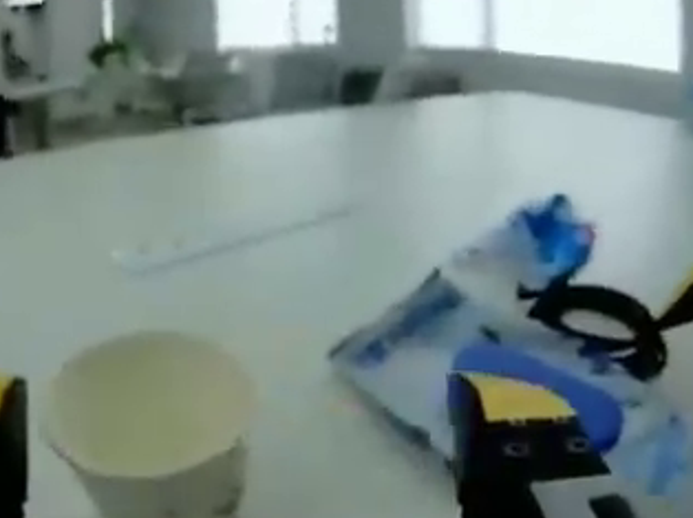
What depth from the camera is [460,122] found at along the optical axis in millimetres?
1097

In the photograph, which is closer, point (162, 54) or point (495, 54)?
point (495, 54)

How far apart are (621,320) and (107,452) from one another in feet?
1.12

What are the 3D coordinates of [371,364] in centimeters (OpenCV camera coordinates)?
(1.6, 6.0, 26.3)

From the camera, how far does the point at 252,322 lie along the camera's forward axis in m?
0.31

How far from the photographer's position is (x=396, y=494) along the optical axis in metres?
0.19

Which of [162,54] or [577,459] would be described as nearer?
[577,459]

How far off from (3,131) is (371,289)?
2.44 metres

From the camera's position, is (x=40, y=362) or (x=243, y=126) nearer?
(x=40, y=362)

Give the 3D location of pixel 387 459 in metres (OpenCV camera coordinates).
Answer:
(0.023, 0.096, 0.210)

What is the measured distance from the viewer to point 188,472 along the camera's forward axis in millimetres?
114

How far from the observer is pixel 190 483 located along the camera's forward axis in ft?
0.38

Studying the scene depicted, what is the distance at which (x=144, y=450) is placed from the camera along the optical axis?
0.12 meters

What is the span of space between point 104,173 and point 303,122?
51.8 centimetres

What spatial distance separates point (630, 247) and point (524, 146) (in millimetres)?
481

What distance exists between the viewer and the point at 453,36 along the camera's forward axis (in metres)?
2.50

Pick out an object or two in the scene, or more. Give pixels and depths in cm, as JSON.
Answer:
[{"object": "white table", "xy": [241, 228], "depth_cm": 45.9}]

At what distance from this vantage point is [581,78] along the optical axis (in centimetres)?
204.9
